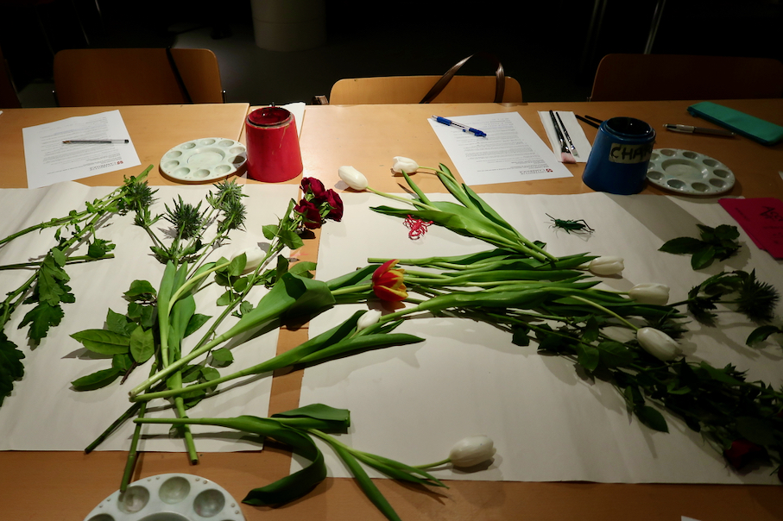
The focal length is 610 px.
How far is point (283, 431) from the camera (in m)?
0.71
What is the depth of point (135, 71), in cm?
151.3
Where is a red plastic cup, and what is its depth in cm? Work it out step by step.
Location: (272, 145)
Edges: (268, 107), (276, 181)
Span in pixels = √((276 - 268)² + (181 - 107)²) = 74 px
Physical span ≈ 13.4 cm
Depth = focal length × physical span / span in pixels = 610 × 13.4 / 74 = 110.5 cm
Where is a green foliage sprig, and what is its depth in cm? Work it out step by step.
Location: (706, 245)
Edges: (660, 251), (737, 239)
Span in pixels = √((737 - 660)² + (251 - 239)²) = 78 px
Physical span ≈ 12.3 cm
Depth = focal length × physical span / span in pixels = 610 × 12.3 / 78 = 96.2 cm
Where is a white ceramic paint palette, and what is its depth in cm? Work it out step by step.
Location: (203, 160)
Edges: (160, 167), (245, 153)
Span in pixels = √((245 - 160)² + (167 - 153)²) = 86 px
Physical span ≈ 16.8 cm
Depth = focal length × physical span / span in pixels = 610 × 16.8 / 86 = 119.2 cm
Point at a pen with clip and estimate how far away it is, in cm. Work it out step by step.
Location: (96, 141)
Edges: (61, 142), (129, 141)
Span in pixels = √((129 - 61)² + (142 - 141)²) = 68 px
Physical span ≈ 13.8 cm
Depth = focal length × physical span / span in pixels = 610 × 13.8 / 68 = 123.8 cm
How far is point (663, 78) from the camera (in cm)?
146.5
